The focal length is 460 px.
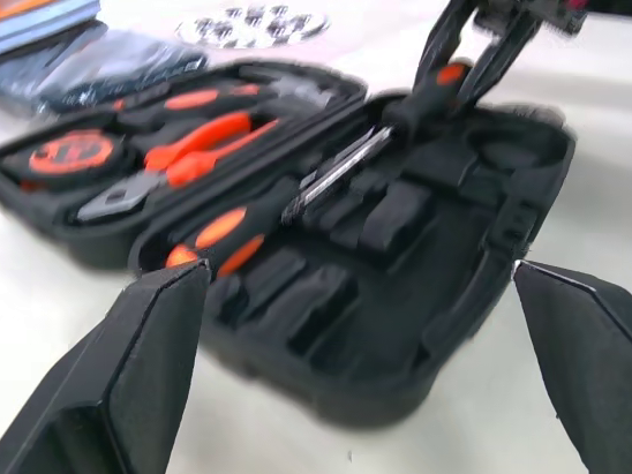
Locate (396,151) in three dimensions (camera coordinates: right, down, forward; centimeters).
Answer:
(4.8, -5.1, 27.2)

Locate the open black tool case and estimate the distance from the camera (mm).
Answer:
(466, 286), 178 mm

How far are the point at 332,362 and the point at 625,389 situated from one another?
4.06 inches

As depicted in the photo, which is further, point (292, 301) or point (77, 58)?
point (77, 58)

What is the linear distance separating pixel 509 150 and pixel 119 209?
8.72 inches

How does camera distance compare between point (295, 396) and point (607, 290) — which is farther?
point (295, 396)

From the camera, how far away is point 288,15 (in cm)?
63.7

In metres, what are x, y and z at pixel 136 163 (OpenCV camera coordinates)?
(-0.104, -0.043, 0.267)

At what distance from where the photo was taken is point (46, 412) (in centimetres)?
5.7

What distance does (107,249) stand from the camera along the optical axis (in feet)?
0.685

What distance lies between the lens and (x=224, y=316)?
169 mm

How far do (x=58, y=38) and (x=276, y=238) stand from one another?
1.293ft

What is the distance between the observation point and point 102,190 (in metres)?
0.239

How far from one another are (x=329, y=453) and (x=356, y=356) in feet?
0.110

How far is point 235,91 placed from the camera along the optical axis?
0.338 m

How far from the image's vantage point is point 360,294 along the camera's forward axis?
0.626 ft

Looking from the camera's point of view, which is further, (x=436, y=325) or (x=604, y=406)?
(x=436, y=325)

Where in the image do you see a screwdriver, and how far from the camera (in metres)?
(414, 107), 0.271 metres

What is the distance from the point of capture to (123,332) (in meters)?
0.069
